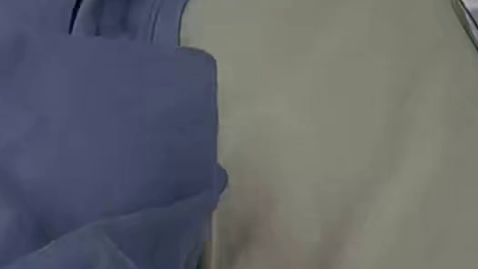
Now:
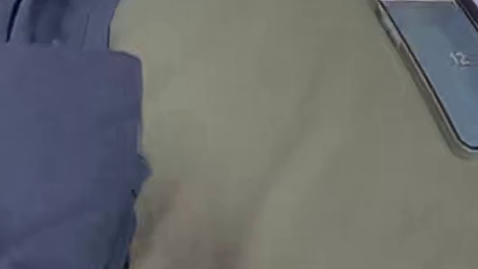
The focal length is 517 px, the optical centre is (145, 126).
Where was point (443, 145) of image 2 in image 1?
out of view
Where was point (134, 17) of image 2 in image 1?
[206, 12]
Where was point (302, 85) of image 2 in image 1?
[389, 96]
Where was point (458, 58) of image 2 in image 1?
out of view
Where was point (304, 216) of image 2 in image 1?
[393, 243]
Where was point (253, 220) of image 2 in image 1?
[340, 246]
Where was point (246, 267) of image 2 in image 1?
out of view
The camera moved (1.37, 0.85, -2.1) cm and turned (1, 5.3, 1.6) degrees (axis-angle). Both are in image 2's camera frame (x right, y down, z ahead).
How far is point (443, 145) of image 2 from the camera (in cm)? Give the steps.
In image 1: out of view, so can't triangulate
Depth ≈ 24.3 cm
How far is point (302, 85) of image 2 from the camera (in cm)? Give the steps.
In image 1: (389, 96)
Lens distortion: too large to triangulate
Depth ≈ 27.0 cm
